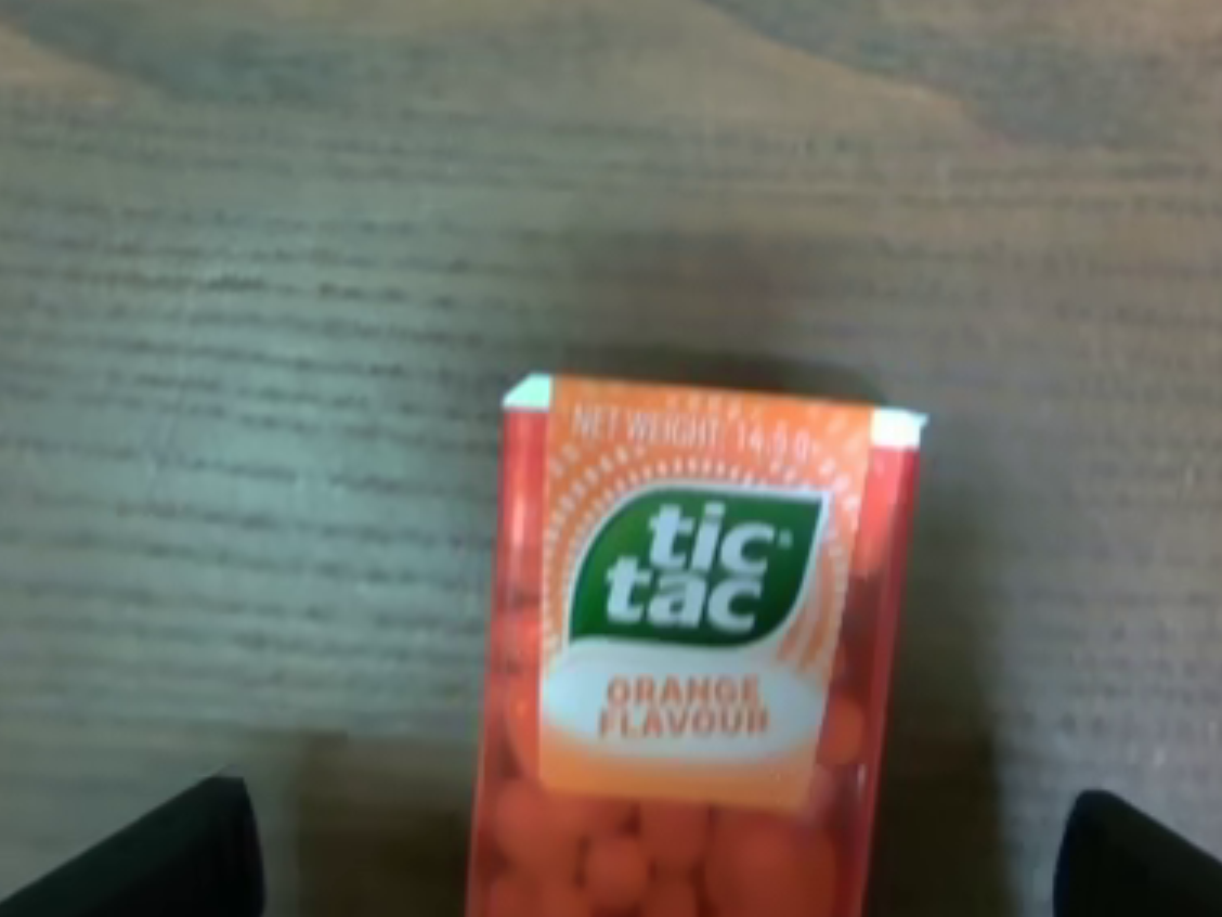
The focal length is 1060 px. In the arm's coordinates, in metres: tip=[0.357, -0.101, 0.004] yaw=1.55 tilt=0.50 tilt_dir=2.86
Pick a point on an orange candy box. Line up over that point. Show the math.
Orange candy box: pixel (684, 710)
Where the gripper would land: (639, 857)
Gap right in the image ≈ 0.003 m
Gap up in the image ≈ 0.015 m
Image right, in the arm's axes = (cos(yaw), sin(yaw)) = (cos(1.55), sin(1.55)) = (0.021, 1.000)
Image up, in the arm's axes = (-sin(yaw), cos(yaw)) = (-1.000, 0.021)
Move = gap right * image right + gap up * image up = 0.003 * (0.021, 1.000) + 0.015 * (-1.000, 0.021) = (-0.015, 0.003) m
Goal = tip + move = (0.357, -0.101) + (-0.015, 0.003) = (0.342, -0.098) m
Length of the move = sqrt((-0.015)^2 + 0.003^2) = 0.015 m
Lined up to begin with (within 0.02 m)? 0.015 < 0.02, so yes
